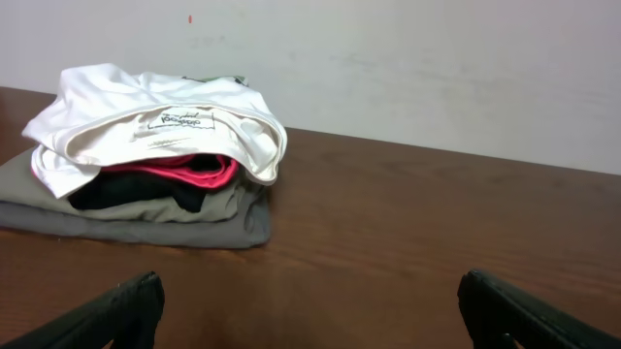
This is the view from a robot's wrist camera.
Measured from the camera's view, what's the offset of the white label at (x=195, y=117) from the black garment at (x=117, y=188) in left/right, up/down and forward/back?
71 mm right, then 65 mm up, then 3 mm forward
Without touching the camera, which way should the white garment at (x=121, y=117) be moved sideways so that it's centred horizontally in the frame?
Right
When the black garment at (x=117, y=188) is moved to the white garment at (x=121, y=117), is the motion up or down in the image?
Up
